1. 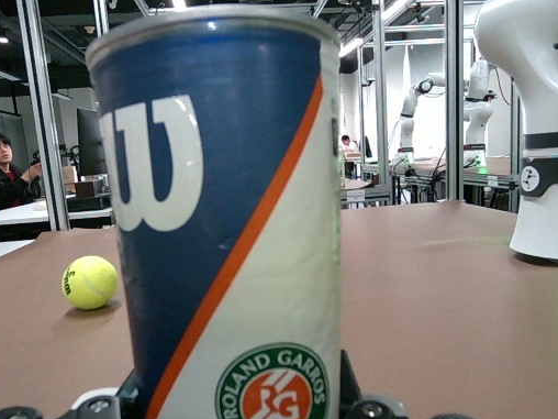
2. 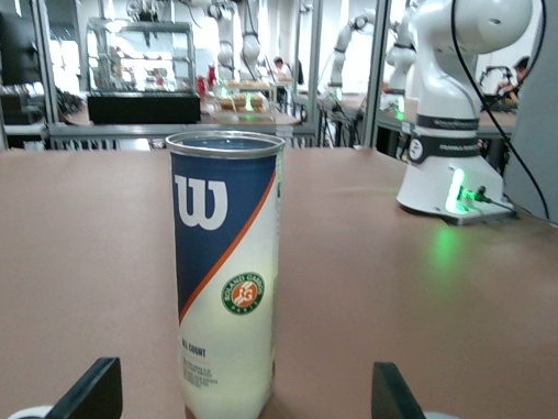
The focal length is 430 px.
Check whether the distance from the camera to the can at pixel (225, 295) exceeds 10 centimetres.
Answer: yep
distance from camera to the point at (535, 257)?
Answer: 64.6 centimetres
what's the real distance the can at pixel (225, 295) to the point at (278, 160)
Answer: 9.1 centimetres
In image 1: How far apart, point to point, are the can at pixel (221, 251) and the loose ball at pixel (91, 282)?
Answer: 48.3 centimetres
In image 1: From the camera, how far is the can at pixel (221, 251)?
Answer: 10.1 centimetres
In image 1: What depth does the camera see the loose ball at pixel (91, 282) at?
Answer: 52.3 centimetres
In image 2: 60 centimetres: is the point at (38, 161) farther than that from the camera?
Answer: yep
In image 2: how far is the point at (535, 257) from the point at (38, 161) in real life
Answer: 117.4 centimetres
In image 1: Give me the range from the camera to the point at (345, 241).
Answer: 84.6 centimetres
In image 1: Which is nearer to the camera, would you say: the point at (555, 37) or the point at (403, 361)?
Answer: the point at (403, 361)
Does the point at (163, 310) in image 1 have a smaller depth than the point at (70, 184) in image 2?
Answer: yep
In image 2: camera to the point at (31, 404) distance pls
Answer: 33.0 centimetres
